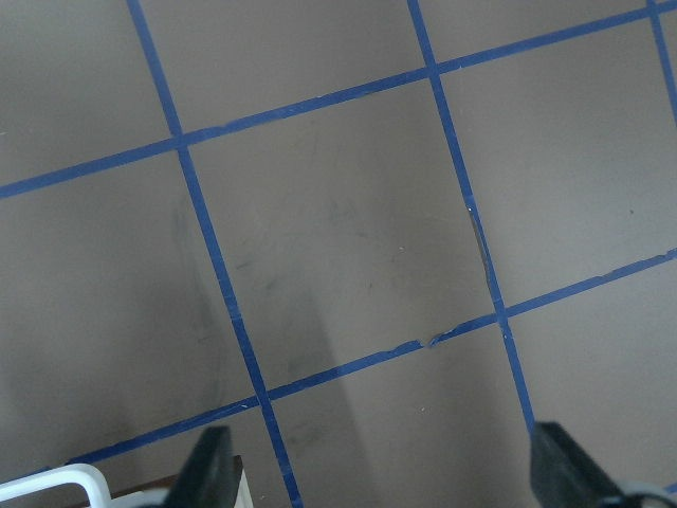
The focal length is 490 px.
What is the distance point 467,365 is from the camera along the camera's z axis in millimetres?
480

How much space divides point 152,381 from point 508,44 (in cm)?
45.2

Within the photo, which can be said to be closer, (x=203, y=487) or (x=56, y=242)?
(x=203, y=487)

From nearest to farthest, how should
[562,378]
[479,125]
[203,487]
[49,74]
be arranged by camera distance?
[203,487], [49,74], [479,125], [562,378]

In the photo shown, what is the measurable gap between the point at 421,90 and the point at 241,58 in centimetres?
16.5

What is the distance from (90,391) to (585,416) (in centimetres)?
47.9

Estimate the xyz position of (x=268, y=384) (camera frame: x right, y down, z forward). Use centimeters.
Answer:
(-6.6, 11.8, 45.2)

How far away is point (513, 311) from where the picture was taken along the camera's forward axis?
0.484 metres

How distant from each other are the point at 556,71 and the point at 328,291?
306 millimetres

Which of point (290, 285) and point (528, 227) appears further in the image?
point (528, 227)

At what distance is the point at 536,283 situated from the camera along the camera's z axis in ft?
1.593

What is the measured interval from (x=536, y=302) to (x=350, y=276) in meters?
0.189

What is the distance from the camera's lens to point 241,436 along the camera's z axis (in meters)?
0.451

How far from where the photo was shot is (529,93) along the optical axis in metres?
0.471

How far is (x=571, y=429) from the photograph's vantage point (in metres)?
0.502

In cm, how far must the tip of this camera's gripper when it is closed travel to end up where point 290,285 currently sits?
29.6

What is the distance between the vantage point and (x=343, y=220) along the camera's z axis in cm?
45.2

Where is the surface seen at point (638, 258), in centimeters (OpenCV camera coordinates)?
(30.5, 0.3, 50.1)

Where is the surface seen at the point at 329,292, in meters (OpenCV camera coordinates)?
(-0.010, 0.034, 0.455)

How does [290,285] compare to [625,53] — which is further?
[625,53]

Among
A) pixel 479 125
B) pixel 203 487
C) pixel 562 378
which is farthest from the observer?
pixel 562 378

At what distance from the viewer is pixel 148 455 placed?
43.9cm

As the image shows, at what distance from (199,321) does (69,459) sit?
0.165 meters

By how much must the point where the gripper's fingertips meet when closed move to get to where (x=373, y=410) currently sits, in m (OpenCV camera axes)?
(0.020, 0.089, 0.308)

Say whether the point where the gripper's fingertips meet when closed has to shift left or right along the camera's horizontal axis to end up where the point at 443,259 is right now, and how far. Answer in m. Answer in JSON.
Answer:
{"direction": "right", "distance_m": 0.087}

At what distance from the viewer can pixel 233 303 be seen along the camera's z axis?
0.442 m

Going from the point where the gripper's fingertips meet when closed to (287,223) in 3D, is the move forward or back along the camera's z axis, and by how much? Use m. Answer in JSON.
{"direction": "forward", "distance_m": 0.284}
